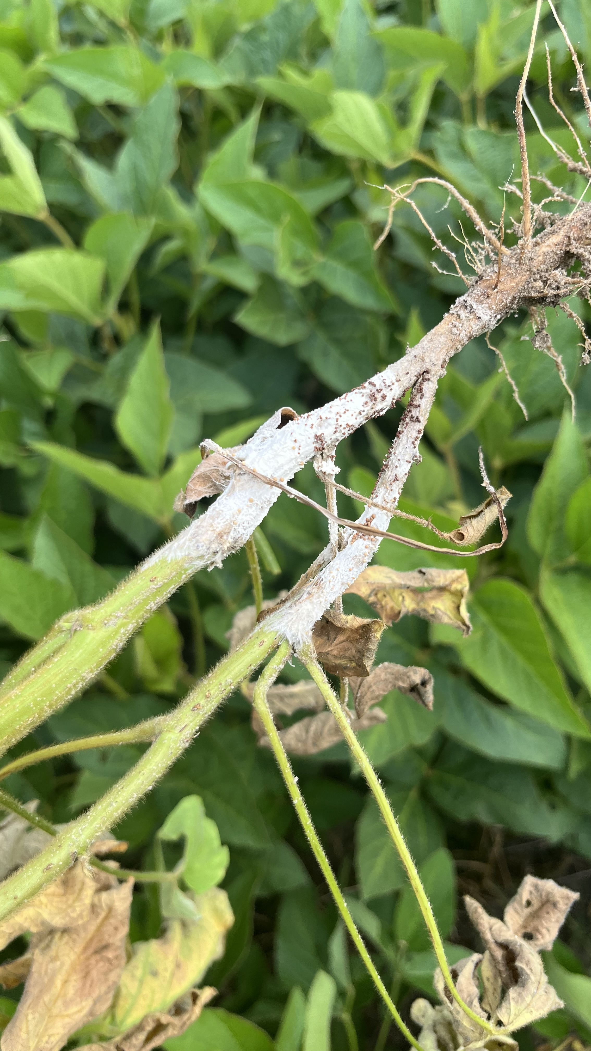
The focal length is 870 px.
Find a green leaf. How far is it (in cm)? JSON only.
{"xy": [514, 655], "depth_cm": 23.5}
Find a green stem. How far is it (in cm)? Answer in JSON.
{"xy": [389, 824], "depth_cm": 14.9}
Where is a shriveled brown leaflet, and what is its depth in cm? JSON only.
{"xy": [320, 732], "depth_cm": 19.5}
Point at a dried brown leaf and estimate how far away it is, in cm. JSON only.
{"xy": [170, 963], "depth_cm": 19.0}
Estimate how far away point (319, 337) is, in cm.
31.7
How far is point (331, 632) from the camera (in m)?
0.156
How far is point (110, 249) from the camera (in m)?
0.275
